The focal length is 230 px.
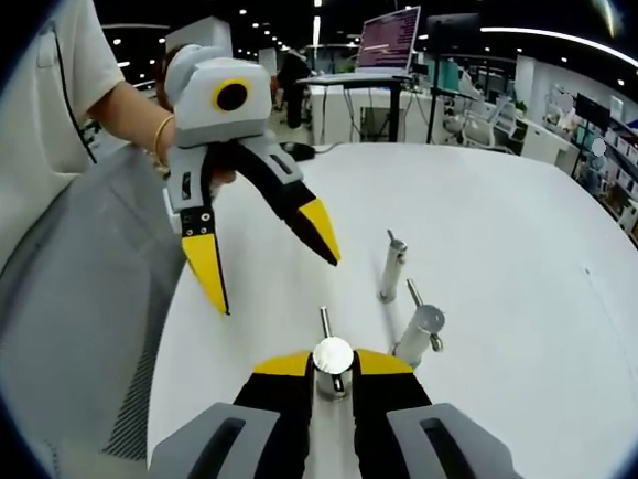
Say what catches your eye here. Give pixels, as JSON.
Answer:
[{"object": "cotter", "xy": [324, 323]}]

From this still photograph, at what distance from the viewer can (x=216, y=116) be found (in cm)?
14.0

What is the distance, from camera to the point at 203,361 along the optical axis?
162 mm

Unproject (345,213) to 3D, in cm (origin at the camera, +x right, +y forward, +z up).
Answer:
(3.5, 31.0, 3.5)

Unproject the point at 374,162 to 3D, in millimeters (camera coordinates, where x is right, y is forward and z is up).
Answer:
(109, 440, 154)

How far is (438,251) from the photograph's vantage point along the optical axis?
0.25 m

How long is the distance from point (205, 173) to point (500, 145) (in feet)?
13.26

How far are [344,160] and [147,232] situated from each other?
1.234 feet

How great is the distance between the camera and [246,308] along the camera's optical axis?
205 mm

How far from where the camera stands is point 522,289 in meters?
0.19

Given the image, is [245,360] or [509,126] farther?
[509,126]

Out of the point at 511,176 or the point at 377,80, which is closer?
the point at 511,176

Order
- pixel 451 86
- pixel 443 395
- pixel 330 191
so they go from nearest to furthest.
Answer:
pixel 443 395 → pixel 330 191 → pixel 451 86

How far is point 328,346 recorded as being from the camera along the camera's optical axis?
110 mm

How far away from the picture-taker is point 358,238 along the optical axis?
0.27 m

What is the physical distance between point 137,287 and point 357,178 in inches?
14.46

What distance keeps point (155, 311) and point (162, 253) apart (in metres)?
0.08

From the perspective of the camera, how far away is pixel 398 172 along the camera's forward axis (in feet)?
1.32
